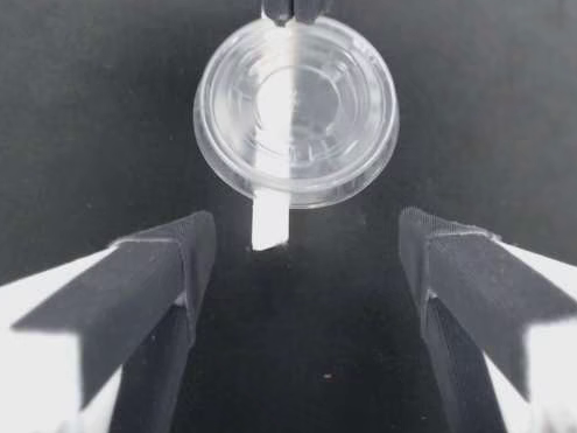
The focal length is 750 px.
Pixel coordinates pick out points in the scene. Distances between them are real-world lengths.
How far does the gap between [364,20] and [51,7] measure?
0.284ft

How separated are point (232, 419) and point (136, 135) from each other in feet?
0.248

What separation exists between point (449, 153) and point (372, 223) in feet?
0.093

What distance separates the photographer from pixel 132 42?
203mm

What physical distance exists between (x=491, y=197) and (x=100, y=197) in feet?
0.326

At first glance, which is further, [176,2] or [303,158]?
[176,2]

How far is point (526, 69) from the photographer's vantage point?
0.202 meters

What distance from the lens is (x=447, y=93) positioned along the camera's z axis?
0.199 m

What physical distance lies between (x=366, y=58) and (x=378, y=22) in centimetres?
4.3

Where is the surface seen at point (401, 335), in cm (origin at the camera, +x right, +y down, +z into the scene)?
(2.7, 2.9, 18.0)

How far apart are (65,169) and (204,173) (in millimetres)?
35

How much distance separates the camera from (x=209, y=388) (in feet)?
0.576

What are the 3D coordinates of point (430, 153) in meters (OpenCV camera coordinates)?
(0.037, -0.017, 0.194)

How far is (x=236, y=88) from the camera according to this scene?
0.166 metres

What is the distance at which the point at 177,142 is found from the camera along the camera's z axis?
7.63 inches

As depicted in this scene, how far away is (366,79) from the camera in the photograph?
16.7 centimetres

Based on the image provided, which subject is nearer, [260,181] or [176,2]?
[260,181]

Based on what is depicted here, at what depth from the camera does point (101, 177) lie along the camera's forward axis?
191mm

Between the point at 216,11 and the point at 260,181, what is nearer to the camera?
the point at 260,181

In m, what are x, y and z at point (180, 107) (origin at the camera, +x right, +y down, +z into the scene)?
(-0.029, -0.029, 0.197)

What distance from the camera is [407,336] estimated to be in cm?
17.9
